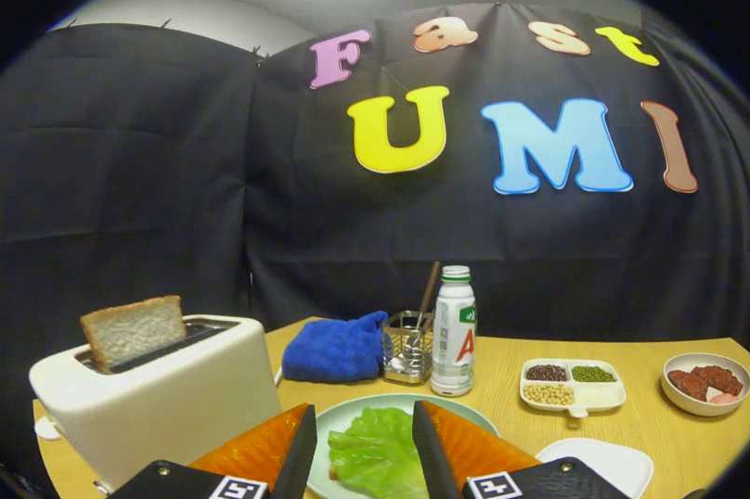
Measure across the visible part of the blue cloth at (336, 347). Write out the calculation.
Physical size ≈ 16.6 cm
Endpoints: (284, 351), (385, 345)
Size in pixels = √((385 − 284)² + (351 − 345)²) = 101 px
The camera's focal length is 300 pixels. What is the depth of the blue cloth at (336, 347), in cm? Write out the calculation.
Depth = focal length × physical size ÷ size in pixels = 300 × 16.6 ÷ 101 = 49.3 cm
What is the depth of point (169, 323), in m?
0.24
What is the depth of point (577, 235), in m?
0.56
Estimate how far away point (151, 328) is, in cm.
22.5
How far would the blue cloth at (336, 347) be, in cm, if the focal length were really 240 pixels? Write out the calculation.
Depth = focal length × physical size ÷ size in pixels = 240 × 16.6 ÷ 101 = 39.4 cm
